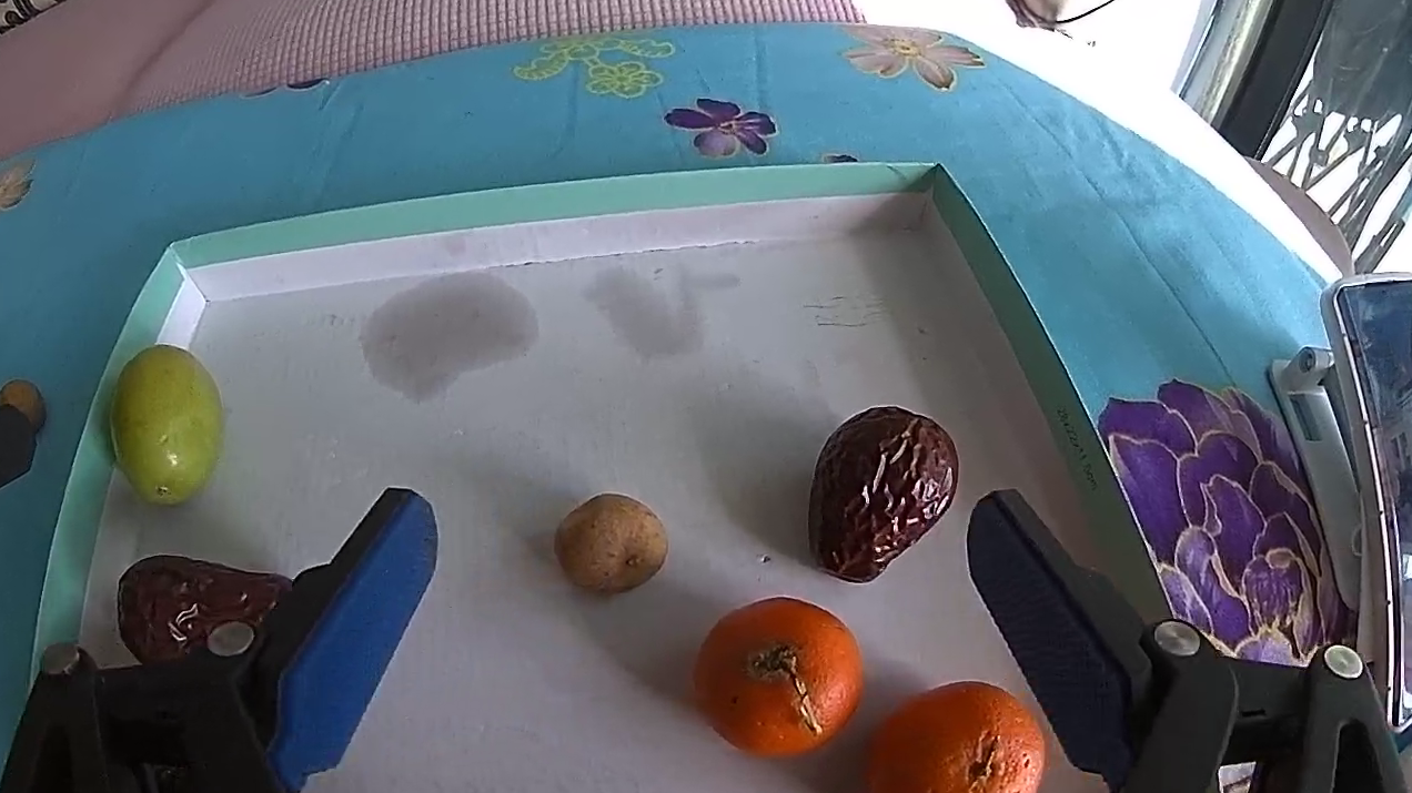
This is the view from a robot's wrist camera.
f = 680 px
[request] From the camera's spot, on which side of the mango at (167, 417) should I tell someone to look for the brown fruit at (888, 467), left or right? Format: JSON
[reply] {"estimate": "right"}
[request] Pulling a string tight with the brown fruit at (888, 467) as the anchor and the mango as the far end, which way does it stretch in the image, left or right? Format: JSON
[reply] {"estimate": "left"}
